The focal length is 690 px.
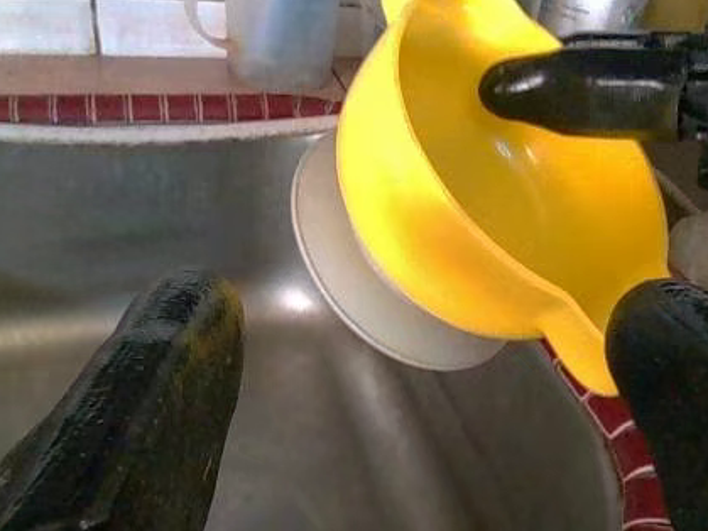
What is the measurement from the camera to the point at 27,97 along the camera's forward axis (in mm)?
373

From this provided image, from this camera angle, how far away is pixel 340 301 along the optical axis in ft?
0.705

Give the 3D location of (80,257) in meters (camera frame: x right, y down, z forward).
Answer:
(-0.163, -0.005, 0.413)

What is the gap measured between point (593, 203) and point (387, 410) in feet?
0.687

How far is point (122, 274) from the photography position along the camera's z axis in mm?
429

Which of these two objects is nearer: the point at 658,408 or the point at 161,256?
the point at 658,408

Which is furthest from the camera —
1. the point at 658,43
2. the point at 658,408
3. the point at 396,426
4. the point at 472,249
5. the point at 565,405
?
the point at 396,426

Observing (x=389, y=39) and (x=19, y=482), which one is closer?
(x=19, y=482)

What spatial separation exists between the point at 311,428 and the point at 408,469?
0.066 metres

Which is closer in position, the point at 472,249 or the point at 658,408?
the point at 658,408

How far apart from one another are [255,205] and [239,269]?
0.051 meters

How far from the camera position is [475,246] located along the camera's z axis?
16.4cm

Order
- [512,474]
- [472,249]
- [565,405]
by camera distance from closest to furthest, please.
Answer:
[472,249] < [565,405] < [512,474]

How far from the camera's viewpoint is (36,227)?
39.1cm

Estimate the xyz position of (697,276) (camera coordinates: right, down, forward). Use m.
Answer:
(0.239, 0.008, 0.466)

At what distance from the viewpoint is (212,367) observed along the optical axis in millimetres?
88

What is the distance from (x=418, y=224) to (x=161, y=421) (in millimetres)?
111

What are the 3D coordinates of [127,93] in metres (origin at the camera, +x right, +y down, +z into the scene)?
(-0.128, -0.097, 0.389)

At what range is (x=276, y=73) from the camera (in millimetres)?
406

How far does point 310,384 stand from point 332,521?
0.312ft

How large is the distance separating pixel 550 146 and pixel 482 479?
157 mm

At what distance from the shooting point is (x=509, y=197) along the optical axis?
0.239m

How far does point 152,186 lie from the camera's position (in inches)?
15.56
